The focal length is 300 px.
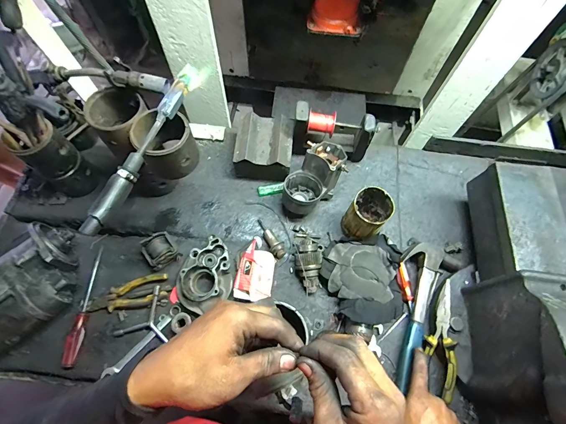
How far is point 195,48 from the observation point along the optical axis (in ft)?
2.297

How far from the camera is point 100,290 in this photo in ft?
1.985

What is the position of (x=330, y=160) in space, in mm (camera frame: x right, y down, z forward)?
(97, -107, 626)

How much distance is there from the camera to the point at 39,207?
655 millimetres

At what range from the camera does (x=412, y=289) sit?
60.1 cm

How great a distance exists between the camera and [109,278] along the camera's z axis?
0.618m

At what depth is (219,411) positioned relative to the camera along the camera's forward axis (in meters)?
0.798

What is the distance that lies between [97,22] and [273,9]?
1063 mm

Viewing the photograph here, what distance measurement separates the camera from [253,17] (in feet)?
6.600

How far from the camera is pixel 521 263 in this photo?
480mm

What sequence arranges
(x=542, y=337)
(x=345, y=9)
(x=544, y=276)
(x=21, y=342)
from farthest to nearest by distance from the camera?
1. (x=345, y=9)
2. (x=21, y=342)
3. (x=544, y=276)
4. (x=542, y=337)

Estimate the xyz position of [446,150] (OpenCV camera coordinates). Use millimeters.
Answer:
(399, -150, 737)

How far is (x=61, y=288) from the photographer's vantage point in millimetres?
542

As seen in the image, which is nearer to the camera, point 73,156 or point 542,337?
point 542,337

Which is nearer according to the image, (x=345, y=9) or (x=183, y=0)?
(x=183, y=0)

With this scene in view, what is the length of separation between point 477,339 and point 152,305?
0.583 metres

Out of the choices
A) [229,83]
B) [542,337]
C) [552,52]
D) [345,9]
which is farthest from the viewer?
[229,83]

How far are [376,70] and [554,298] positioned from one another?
198.9cm

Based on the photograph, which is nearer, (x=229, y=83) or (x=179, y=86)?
(x=179, y=86)

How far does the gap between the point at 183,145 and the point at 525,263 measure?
56.8 centimetres

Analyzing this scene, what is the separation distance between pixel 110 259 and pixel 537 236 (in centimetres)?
78.9

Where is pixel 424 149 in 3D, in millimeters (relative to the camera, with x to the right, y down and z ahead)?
(349, -154, 743)

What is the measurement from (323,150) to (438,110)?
37.5cm
